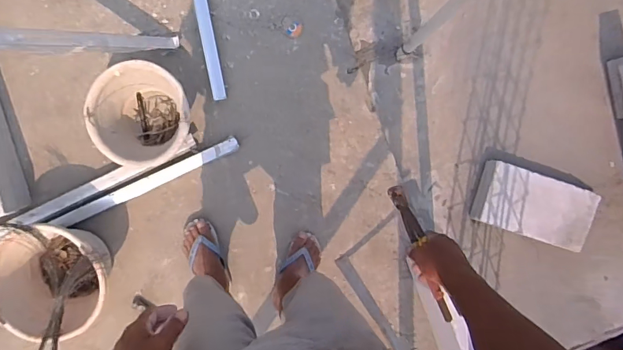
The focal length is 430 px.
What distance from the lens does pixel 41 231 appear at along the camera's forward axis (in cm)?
104.0

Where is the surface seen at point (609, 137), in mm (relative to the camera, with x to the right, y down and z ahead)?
(1070, -136, 1563)

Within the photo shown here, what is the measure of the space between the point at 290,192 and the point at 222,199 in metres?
0.206

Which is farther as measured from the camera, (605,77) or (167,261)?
(605,77)

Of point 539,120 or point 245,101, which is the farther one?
point 539,120

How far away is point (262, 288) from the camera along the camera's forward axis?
1281mm

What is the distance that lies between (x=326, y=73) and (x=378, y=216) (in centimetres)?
47.2

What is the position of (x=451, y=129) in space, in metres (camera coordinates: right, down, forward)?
(0.474, -0.154, 1.461)

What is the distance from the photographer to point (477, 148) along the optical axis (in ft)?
4.846

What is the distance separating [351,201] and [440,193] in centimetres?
33.6

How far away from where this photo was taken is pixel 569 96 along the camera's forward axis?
1528 mm

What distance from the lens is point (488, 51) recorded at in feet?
4.880

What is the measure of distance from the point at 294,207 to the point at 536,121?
0.899m

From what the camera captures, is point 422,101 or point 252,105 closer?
point 252,105

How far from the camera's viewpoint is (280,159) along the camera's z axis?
51.11 inches

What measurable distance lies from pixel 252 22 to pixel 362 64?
360 mm

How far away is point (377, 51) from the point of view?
1.412 metres

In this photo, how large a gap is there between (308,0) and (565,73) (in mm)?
946

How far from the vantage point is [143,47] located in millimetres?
1097

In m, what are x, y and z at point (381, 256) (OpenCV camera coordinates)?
(0.218, 0.254, 1.343)

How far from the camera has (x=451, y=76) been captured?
1450 millimetres
